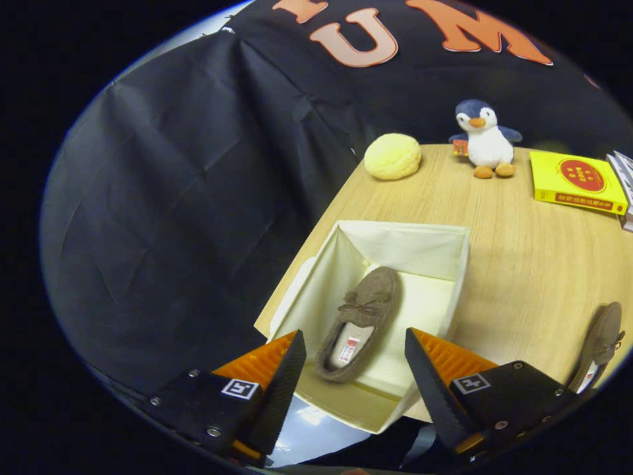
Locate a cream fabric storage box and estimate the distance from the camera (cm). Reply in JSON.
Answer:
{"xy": [413, 247], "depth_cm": 27.2}

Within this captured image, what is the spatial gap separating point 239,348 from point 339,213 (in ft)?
2.823

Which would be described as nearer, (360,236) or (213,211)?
(360,236)

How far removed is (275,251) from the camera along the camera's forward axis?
1.005 metres

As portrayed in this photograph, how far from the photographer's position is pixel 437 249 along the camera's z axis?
0.797ft

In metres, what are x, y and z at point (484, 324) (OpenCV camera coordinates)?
(0.262, 0.161, 0.241)

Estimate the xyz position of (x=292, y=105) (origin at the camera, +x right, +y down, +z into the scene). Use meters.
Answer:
(-0.146, -0.726, 0.856)

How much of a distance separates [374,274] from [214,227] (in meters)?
0.674

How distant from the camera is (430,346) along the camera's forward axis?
100mm

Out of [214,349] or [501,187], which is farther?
[214,349]

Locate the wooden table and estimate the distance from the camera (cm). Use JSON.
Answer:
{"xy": [528, 264], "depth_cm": 24.0}

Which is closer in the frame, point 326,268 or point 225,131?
point 326,268

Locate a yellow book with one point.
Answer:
[575,181]

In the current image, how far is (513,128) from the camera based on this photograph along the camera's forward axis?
0.377 meters

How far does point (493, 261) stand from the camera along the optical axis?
0.958 ft

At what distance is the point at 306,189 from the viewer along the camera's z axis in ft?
3.708

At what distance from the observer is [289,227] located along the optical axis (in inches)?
41.37

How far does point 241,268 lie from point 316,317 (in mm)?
651

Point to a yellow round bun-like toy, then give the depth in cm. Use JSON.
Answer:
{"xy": [391, 157], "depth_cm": 51.7}

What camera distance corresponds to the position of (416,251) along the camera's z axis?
27.6 centimetres

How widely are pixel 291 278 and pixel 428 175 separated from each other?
0.495 meters

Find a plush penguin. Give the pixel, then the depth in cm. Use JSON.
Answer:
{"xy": [484, 140], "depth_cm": 34.3}
